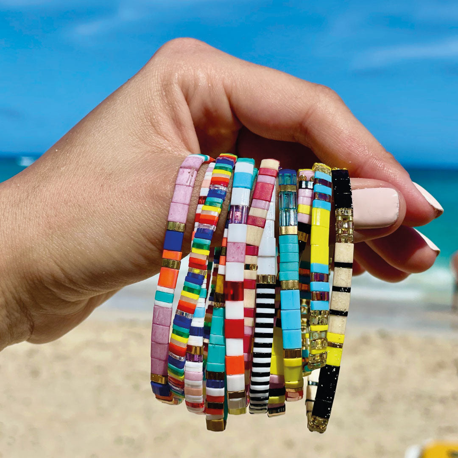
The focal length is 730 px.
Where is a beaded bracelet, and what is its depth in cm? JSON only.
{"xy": [336, 301], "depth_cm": 18.0}
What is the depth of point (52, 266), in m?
0.20
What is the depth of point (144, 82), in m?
0.22
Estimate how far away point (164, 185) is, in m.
0.19
